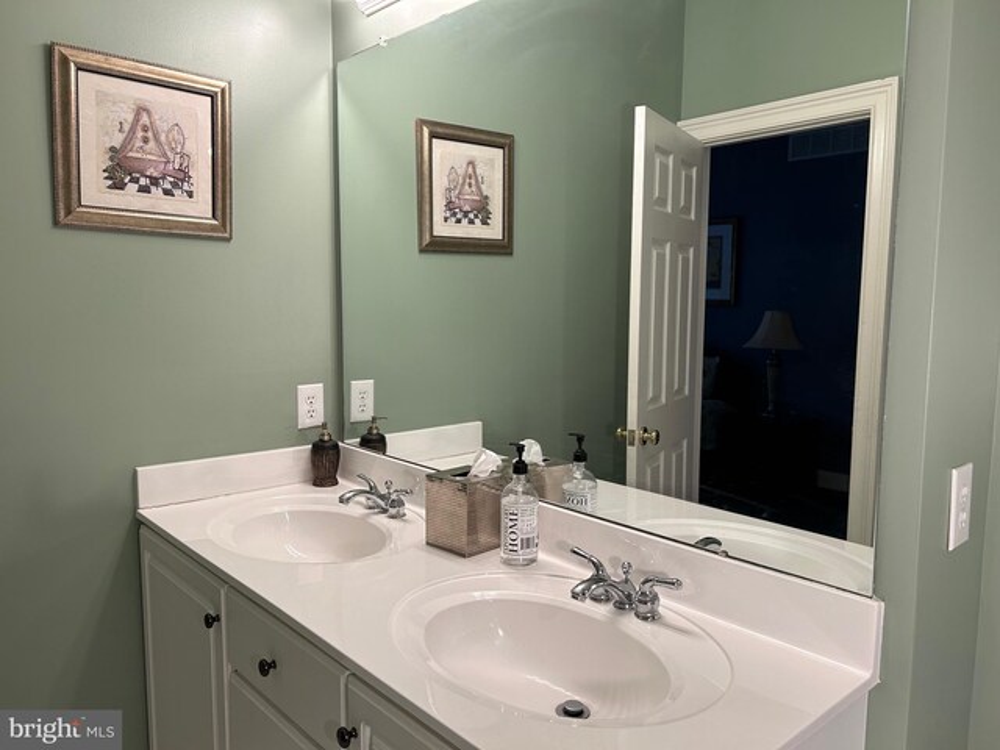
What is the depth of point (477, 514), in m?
1.530
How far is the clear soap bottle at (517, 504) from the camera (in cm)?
144.0
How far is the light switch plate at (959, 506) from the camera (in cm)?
111.4
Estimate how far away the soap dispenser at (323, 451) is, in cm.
205.7
